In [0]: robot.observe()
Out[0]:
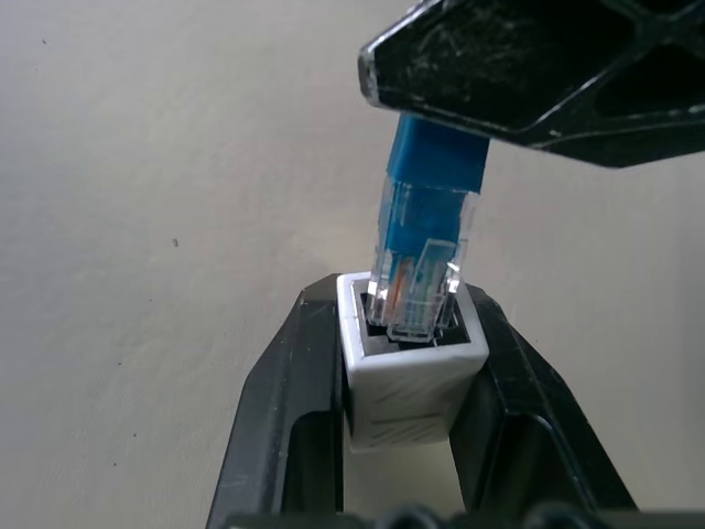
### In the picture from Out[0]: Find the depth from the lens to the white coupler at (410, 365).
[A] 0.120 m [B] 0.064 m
[B]

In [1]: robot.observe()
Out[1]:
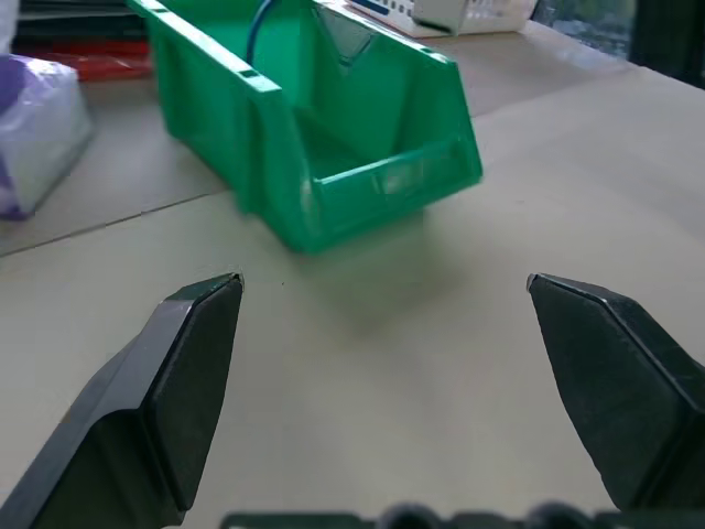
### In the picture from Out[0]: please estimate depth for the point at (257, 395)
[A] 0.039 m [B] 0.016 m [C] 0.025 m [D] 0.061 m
[D]

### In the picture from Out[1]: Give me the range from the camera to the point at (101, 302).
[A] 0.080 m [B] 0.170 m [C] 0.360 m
[B]

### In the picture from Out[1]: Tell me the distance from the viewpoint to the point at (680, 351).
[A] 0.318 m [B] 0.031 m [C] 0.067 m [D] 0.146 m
[C]

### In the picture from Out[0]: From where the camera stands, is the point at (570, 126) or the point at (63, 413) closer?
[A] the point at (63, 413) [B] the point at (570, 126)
[B]

